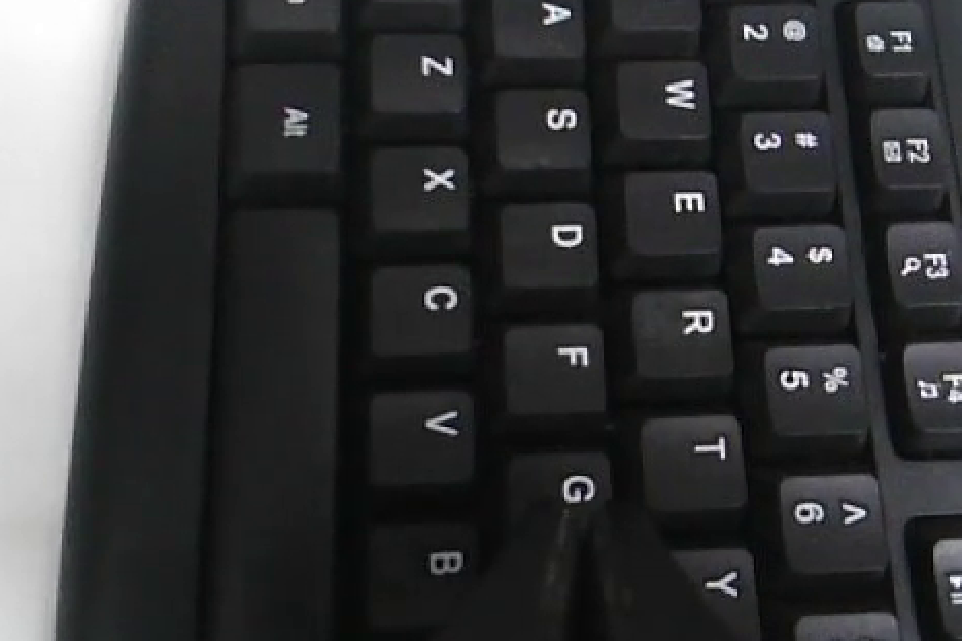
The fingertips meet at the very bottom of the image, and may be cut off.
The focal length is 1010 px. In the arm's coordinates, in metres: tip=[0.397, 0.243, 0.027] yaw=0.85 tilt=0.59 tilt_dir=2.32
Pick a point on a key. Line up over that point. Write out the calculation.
Key: pixel (285, 143)
Spot straight below the gripper: (569, 621)
Gap right in the picture ~ -0.043 m
Gap up in the picture ~ 0.069 m
Picture right, in the arm's axes = (cos(yaw), sin(yaw)) = (cos(0.85), sin(0.85)) = (0.660, 0.751)
Picture up, in the arm's axes = (-sin(yaw), cos(yaw)) = (-0.751, 0.660)
Move = gap right * picture right + gap up * picture up = -0.043 * (0.660, 0.751) + 0.069 * (-0.751, 0.660) = (-0.080, 0.013) m
Target = tip + move = (0.397, 0.243) + (-0.080, 0.013) = (0.317, 0.256) m
Length of the move = sqrt((-0.080)**2 + 0.013**2) = 0.081 m
Lined up to begin with (within 0.02 m)? 0.081 >= 0.02, so no
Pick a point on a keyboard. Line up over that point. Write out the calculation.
Keyboard: pixel (518, 198)
Spot straight below the gripper: (569, 621)
Gap right in the picture ~ -0.008 m
Gap up in the picture ~ 0.062 m
Picture right, in the arm's axes = (cos(yaw), sin(yaw)) = (cos(0.85), sin(0.85)) = (0.660, 0.751)
Picture up, in the arm's axes = (-sin(yaw), cos(yaw)) = (-0.751, 0.660)
Move = gap right * picture right + gap up * picture up = -0.008 * (0.660, 0.751) + 0.062 * (-0.751, 0.660) = (-0.052, 0.035) m
Target = tip + move = (0.397, 0.243) + (-0.052, 0.035) = (0.345, 0.278) m
Length of the move = sqrt((-0.052)**2 + 0.035**2) = 0.063 m
Lined up to begin with (within 0.02 m)? 0.063 >= 0.02, so no
